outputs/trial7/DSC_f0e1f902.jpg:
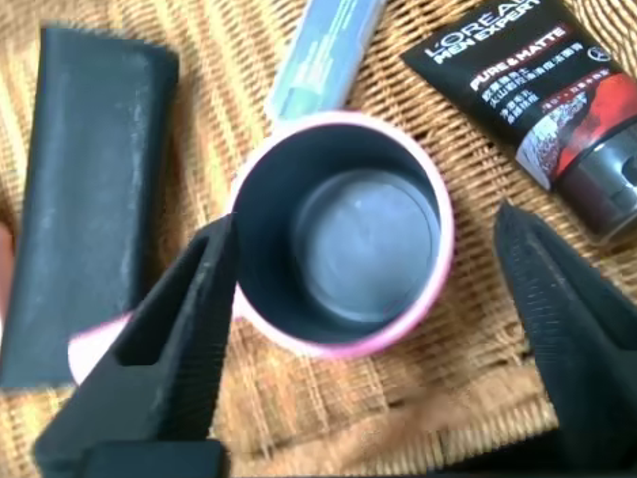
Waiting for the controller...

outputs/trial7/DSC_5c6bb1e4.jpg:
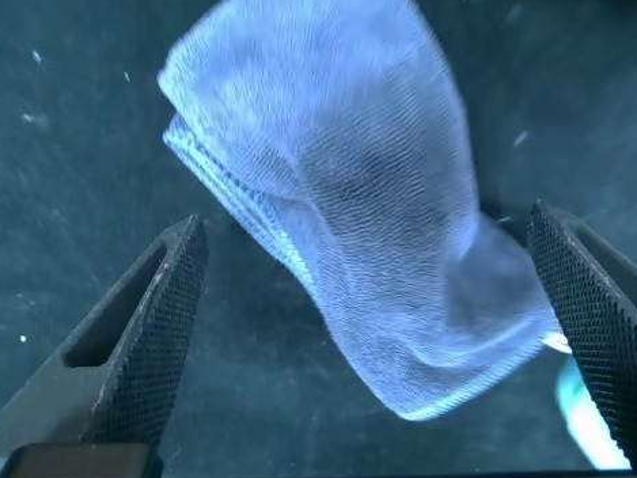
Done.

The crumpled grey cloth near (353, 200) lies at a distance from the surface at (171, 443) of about 173 millimetres.
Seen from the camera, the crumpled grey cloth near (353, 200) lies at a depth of 118 millimetres.
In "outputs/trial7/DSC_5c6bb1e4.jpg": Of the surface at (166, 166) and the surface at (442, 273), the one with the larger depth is the surface at (166, 166).
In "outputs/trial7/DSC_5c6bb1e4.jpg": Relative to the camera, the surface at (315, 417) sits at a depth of 224 millimetres.
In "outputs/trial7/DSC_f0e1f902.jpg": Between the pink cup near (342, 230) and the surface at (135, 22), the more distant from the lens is the surface at (135, 22).
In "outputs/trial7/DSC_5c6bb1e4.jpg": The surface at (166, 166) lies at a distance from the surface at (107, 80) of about 32 millimetres.
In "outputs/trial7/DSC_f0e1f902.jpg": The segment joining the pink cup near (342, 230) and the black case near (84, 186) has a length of 117 millimetres.
